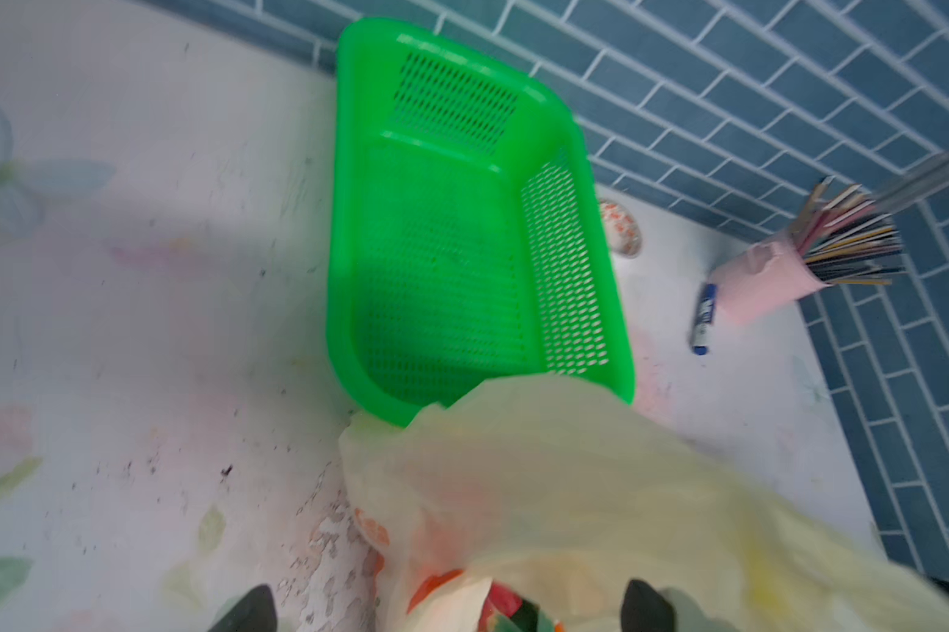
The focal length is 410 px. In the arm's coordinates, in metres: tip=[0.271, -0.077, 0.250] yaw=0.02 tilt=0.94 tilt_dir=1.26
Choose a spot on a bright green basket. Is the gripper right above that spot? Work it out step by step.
Bright green basket: at (472, 286)
Where the gripper would land: (303, 568)
Error right in the picture ~ 0.142 m
Error up in the picture ~ 0.257 m
Picture right, in the arm's axes = (cos(yaw), sin(yaw)) = (cos(0.02), sin(0.02)) = (1.000, 0.020)
Picture up, in the arm's axes = (-sin(yaw), cos(yaw)) = (-0.020, 1.000)
Move = error right * picture right + error up * picture up = 0.142 * (1.000, 0.020) + 0.257 * (-0.020, 1.000) = (0.137, 0.260) m
Target = tip + move = (0.271, -0.077) + (0.137, 0.260) = (0.408, 0.183) m
Length of the move = sqrt(0.137**2 + 0.260**2) = 0.294 m
Lined up (within 0.02 m)? 0.294 >= 0.02, so no
